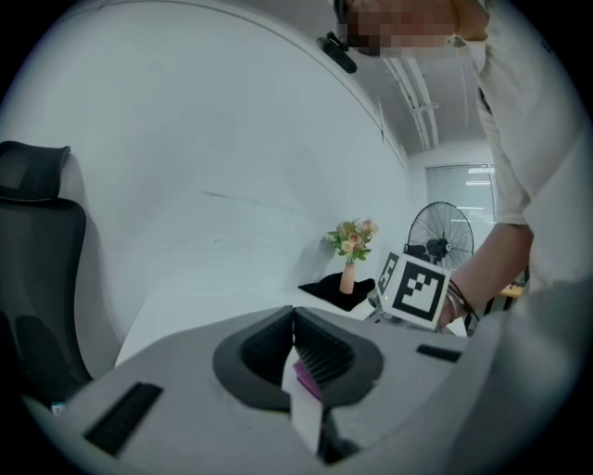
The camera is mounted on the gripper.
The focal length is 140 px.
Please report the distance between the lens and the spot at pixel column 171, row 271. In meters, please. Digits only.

0.306

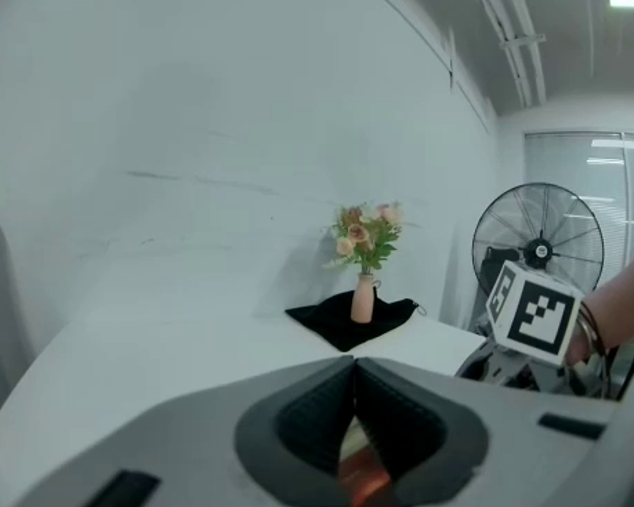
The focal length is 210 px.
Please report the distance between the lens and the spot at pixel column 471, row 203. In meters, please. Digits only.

1.268

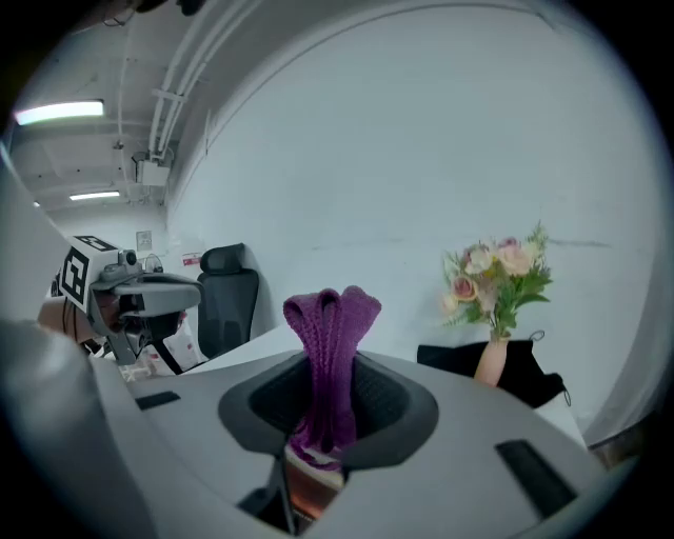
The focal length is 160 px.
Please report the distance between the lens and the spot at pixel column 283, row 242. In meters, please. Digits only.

0.649

